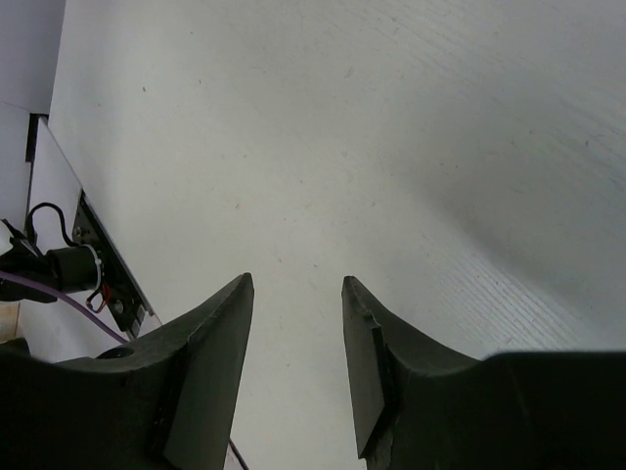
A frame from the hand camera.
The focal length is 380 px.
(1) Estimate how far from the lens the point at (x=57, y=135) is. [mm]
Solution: about 605 millimetres
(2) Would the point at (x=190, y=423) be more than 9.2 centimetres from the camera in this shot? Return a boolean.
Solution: false
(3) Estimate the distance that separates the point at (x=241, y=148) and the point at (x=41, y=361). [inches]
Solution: about 12.3 inches
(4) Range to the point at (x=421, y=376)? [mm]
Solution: about 49 millimetres
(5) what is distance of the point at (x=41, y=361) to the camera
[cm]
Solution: about 3.8 centimetres
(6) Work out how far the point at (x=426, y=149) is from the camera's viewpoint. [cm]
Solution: about 22.9 centimetres
